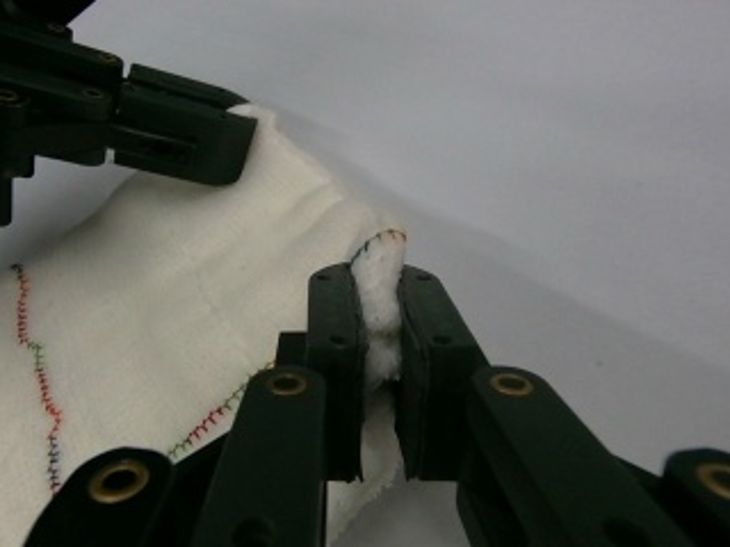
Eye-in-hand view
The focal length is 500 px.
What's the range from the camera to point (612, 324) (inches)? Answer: 5
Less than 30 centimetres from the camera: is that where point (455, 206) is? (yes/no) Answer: Yes.
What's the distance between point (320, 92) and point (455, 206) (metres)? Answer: 0.08
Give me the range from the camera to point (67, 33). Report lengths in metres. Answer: 0.16
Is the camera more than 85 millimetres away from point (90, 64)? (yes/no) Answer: Yes.
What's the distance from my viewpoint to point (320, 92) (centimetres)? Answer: 20
